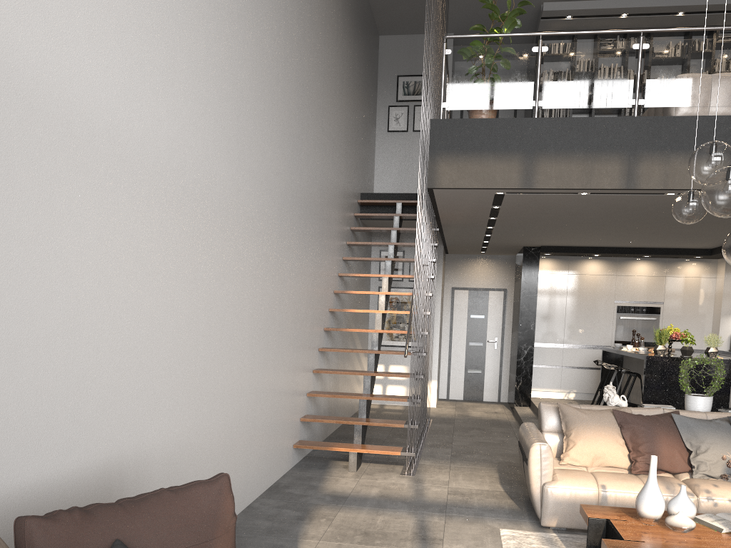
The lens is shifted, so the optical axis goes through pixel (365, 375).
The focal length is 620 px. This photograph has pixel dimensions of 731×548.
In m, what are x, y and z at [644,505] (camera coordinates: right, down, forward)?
(1.58, 0.73, 3.52)

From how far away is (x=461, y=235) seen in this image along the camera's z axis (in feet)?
28.5

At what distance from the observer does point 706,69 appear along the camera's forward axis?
17.2ft

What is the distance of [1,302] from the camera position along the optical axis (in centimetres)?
214

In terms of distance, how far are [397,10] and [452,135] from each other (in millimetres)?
4862

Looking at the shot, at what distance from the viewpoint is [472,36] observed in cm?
551

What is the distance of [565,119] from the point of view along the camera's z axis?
538cm

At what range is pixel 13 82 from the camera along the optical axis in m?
2.14

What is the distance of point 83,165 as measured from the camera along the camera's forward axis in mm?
2554

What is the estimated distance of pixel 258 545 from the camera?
3.99 m

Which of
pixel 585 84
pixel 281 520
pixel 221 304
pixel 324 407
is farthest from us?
pixel 324 407

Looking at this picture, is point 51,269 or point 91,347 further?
point 91,347

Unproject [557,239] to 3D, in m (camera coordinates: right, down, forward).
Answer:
(2.70, -1.92, 8.79)

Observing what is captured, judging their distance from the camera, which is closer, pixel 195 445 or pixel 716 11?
pixel 195 445

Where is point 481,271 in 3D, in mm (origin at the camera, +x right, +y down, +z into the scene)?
(2090, -1878, 11257)

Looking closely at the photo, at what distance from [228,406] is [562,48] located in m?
4.19

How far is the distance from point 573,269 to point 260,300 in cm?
670

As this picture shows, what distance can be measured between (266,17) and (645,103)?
127 inches

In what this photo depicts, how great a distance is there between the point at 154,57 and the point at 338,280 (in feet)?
15.5

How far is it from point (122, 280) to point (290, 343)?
291cm

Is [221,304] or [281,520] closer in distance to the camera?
[221,304]

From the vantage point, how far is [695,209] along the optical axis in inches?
136

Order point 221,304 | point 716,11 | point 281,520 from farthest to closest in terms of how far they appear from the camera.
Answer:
point 716,11, point 281,520, point 221,304
